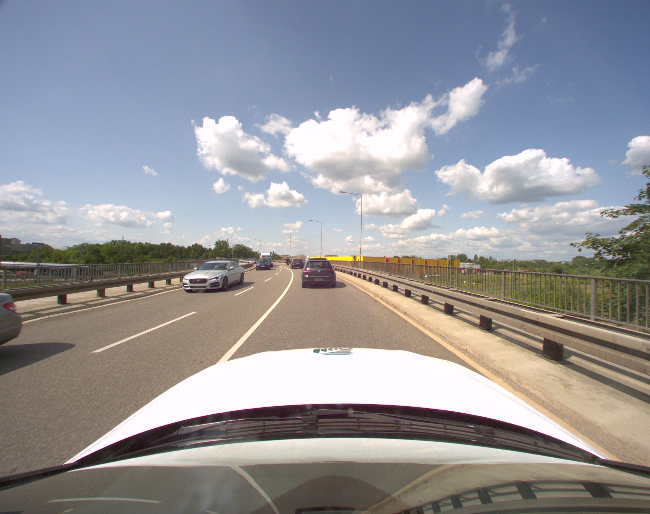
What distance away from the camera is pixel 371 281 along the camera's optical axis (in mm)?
13866

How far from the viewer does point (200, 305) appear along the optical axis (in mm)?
8012

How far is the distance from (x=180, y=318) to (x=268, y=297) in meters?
3.63

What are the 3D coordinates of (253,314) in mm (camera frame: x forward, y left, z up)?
(6592, 2070, -1565)

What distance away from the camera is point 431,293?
20.4 feet

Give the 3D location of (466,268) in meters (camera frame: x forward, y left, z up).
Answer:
(9.63, -5.42, -0.52)

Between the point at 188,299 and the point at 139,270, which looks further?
the point at 139,270

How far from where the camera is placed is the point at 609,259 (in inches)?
352

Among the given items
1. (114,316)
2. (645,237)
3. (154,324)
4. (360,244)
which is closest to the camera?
(154,324)

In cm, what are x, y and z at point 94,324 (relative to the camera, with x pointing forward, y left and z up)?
(574, 554, -161)

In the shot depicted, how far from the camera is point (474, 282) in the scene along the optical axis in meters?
9.12

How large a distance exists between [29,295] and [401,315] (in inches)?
289

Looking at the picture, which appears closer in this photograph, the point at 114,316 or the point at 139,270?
the point at 114,316

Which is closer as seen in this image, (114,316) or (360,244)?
(114,316)

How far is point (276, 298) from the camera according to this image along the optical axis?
908cm

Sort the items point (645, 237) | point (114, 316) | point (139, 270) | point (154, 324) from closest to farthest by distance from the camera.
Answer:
point (154, 324)
point (114, 316)
point (645, 237)
point (139, 270)

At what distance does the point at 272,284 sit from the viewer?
45.4 feet

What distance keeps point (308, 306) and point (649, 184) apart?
1222cm

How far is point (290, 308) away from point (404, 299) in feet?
12.1

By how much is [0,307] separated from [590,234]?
52.5 feet

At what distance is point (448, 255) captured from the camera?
79.8 ft

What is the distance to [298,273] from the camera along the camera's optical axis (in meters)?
22.4

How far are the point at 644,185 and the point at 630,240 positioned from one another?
6.38 feet
